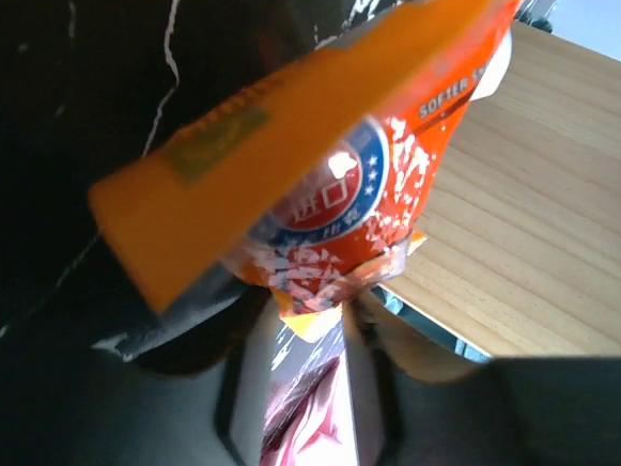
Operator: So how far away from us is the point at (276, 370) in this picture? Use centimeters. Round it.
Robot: 26 cm
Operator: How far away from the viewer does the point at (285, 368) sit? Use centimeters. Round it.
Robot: 29 cm
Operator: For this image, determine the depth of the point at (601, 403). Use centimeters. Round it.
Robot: 3 cm
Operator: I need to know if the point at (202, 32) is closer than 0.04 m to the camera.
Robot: Nope
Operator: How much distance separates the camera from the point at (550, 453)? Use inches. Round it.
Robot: 1 in
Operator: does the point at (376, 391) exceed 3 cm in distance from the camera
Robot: Yep
